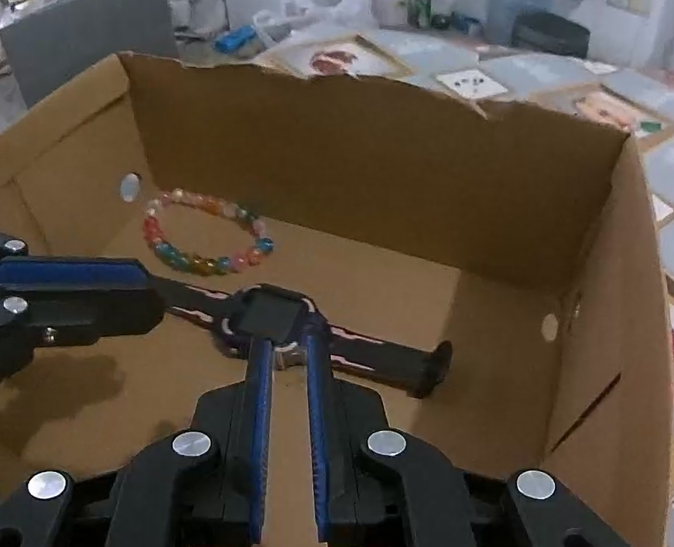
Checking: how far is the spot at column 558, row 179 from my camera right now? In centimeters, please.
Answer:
17.6 centimeters.
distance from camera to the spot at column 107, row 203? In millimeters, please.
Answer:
241 millimeters.
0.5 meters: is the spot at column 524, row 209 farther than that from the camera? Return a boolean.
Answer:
False
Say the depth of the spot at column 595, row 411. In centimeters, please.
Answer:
12.7 centimeters.
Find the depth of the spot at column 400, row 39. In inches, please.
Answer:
17.4 inches.
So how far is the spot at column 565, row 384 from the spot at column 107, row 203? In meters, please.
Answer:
0.245 meters.
